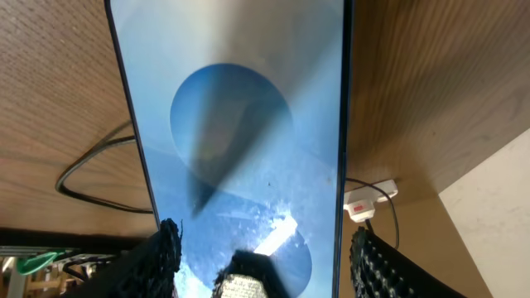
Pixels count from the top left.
What forward advance puts the fingertips level with the phone at [242, 91]? Answer in a sentence.
Answer: The fingertips would draw even with the phone at [242, 91] after a forward move of 1.1 cm.
My camera shows the phone at [242, 91]; should I move up or down in this frame to point straight at it? Answer in a sentence.
Answer: To face the phone at [242, 91] head-on, the arm should shift in its camera frame up.
Where does the phone at [242, 91] sit laterally compared with the fingertips? Answer in a sentence.
Answer: The left/right displacement of the phone at [242, 91] relative to the tool tip is 0.7 cm to the left.
